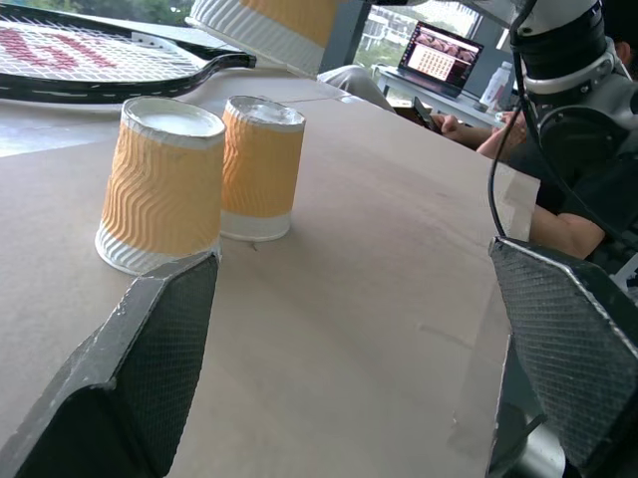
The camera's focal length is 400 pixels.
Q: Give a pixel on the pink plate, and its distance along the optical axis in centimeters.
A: I don't see a pink plate.
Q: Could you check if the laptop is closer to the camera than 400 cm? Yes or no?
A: yes
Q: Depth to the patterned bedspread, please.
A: No patterned bedspread in view, so I can't say.
